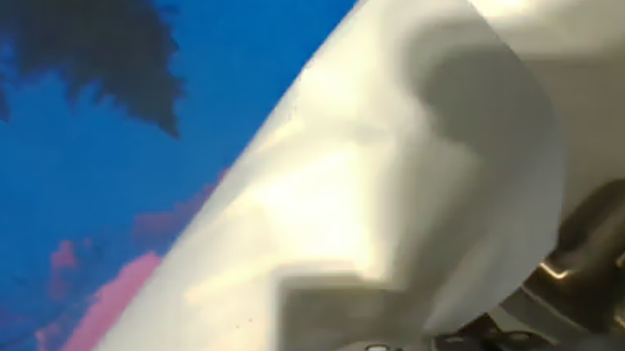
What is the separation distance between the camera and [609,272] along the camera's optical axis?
0.804ft

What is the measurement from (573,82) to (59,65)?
0.176 metres

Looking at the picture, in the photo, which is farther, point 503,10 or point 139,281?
point 139,281

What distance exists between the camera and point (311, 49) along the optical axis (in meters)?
0.251

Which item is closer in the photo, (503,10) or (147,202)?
(503,10)

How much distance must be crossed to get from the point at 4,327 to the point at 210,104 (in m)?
0.118

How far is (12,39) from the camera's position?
9.95 inches

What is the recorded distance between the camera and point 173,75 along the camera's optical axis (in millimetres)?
255

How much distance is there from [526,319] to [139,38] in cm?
16.8

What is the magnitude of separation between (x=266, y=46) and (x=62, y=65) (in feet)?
0.230

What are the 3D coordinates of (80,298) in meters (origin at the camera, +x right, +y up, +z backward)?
(-0.086, -0.046, -0.279)

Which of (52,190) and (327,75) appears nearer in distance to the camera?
(327,75)

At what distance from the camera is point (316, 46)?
0.821ft

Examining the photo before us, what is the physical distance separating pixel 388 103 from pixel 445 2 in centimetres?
3.7

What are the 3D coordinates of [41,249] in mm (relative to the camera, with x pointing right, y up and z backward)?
(-99, -27, -275)

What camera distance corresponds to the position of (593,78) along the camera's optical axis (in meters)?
0.248

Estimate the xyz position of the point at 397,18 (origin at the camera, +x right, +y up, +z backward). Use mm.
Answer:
(28, 51, -239)

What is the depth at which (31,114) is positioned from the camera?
0.260 metres

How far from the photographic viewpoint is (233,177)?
0.825ft

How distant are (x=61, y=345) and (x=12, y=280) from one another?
0.031m

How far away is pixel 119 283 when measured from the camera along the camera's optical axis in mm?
277
